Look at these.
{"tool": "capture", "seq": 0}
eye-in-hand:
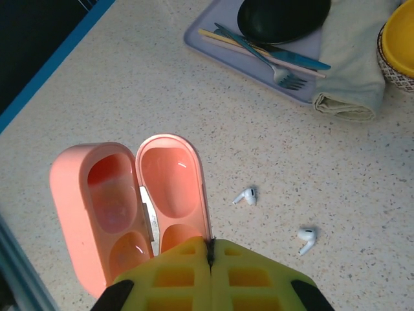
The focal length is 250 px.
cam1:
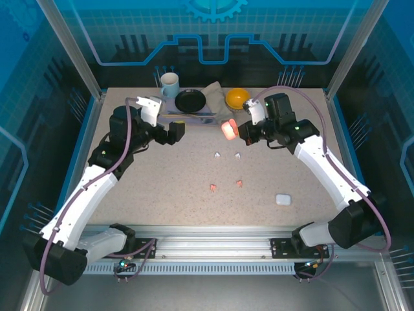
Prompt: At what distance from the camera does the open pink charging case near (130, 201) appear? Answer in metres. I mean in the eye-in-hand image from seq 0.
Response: 0.087 m, roughly.

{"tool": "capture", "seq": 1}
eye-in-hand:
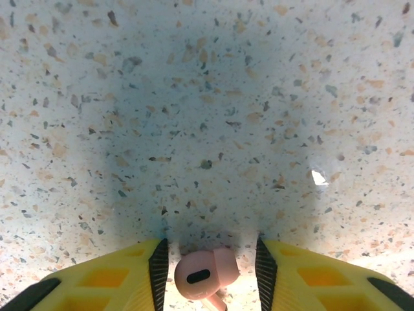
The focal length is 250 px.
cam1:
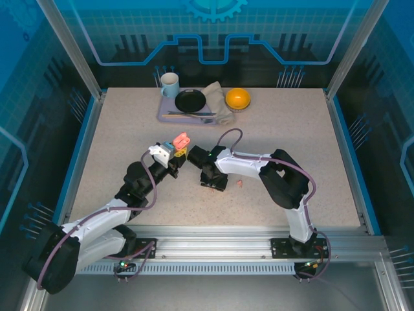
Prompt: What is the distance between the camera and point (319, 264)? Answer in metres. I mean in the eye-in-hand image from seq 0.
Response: 0.293 m from the camera.

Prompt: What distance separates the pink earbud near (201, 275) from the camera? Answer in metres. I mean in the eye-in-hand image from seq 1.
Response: It's about 0.082 m away.

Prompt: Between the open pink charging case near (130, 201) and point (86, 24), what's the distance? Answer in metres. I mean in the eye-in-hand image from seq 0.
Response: They're about 0.727 m apart.

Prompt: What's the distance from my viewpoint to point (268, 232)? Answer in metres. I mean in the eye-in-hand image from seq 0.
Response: Approximately 0.323 m.

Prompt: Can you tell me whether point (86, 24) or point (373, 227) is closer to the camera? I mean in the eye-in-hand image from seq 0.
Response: The closer one is point (373, 227).

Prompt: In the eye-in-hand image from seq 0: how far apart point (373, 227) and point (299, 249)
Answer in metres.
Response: Best guess: 0.087 m.

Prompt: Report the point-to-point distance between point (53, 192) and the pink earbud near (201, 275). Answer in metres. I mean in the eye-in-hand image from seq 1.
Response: Estimated: 0.058 m.

